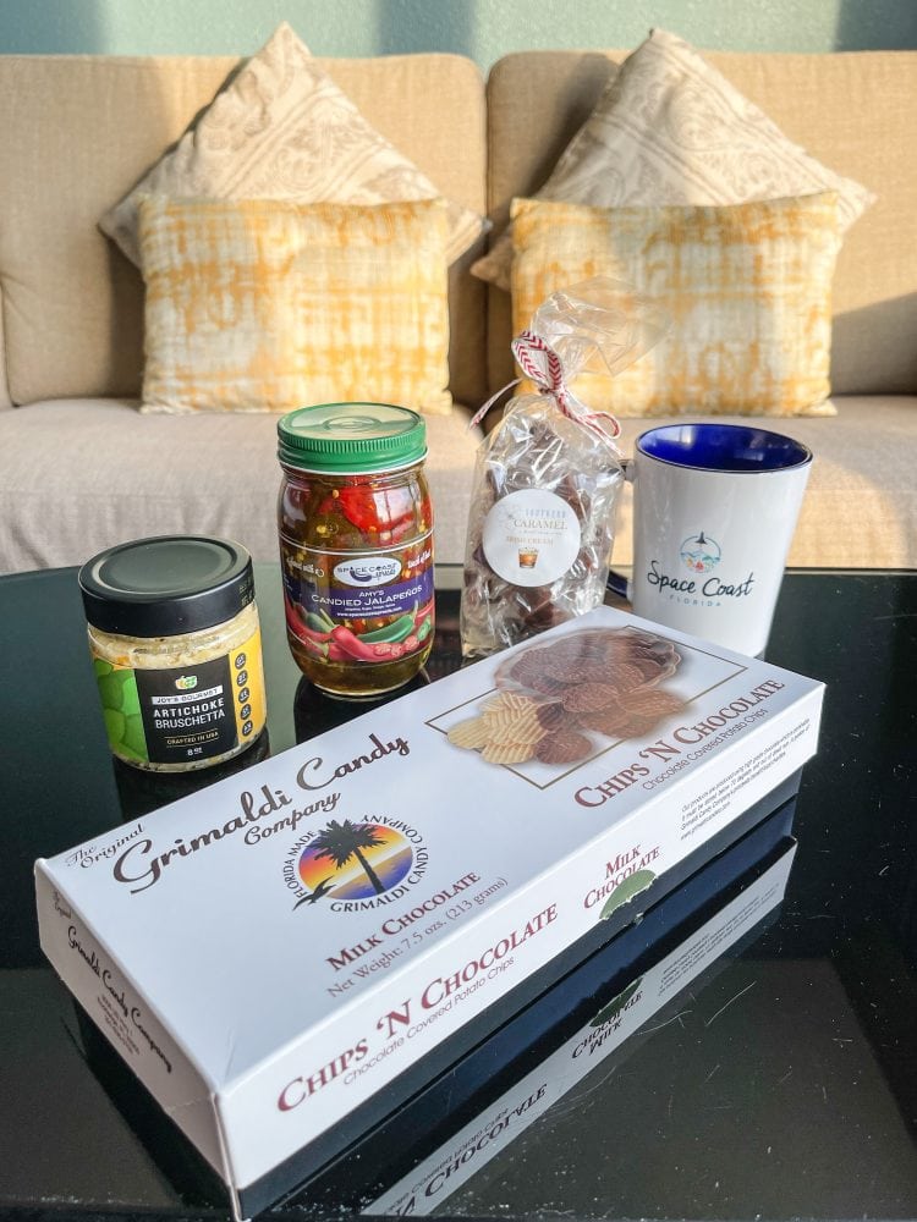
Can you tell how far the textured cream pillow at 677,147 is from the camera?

1.70 m

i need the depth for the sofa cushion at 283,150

1.71 m

